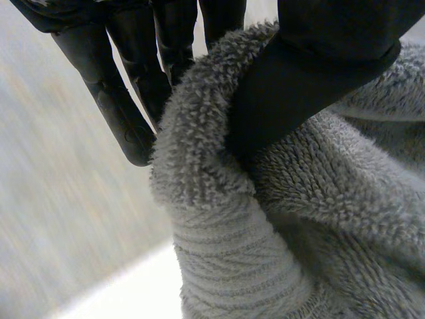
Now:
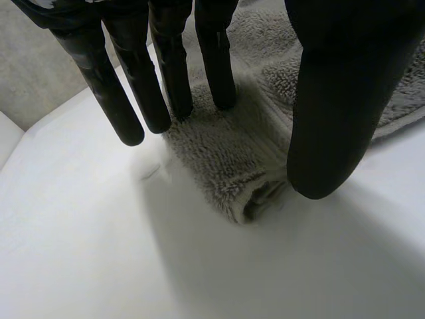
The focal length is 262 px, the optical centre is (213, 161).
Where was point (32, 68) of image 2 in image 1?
[49, 270]
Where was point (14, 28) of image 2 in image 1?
[42, 232]
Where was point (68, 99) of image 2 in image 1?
[79, 301]
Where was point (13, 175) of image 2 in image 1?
out of view
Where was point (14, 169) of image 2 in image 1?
out of view
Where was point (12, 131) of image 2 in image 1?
out of view
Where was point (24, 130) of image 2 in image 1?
out of view
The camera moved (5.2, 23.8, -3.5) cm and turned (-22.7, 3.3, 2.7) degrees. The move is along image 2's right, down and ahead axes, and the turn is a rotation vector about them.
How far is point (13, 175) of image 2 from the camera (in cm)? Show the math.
In image 1: out of view, so can't triangulate
Depth ≈ 39.7 cm
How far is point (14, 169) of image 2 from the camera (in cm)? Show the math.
In image 1: out of view, so can't triangulate
Depth ≈ 41.7 cm
